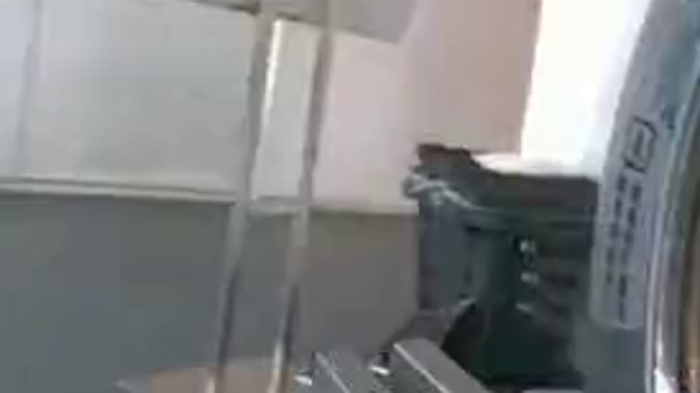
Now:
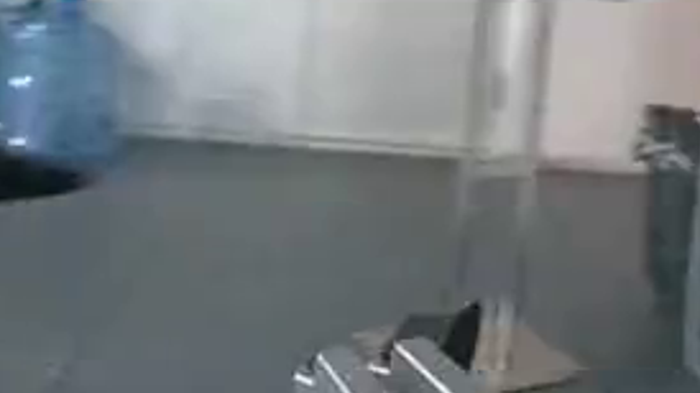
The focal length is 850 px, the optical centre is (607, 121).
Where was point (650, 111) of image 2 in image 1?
[423, 149]
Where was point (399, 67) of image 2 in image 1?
[141, 103]
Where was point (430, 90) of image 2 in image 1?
[176, 128]
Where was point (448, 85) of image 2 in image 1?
[197, 123]
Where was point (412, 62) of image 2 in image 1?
[156, 98]
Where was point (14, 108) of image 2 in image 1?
out of view
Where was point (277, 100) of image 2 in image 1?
out of view
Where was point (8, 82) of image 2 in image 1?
out of view
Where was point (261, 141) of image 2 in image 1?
out of view
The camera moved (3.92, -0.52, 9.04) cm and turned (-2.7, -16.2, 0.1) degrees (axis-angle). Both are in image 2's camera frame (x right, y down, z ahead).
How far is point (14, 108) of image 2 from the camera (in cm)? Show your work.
Match in image 1: out of view, so can't triangulate
Estimated depth ~ 252.6 cm
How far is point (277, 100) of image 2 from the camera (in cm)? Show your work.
Match in image 1: out of view, so can't triangulate
Estimated depth ~ 327.0 cm
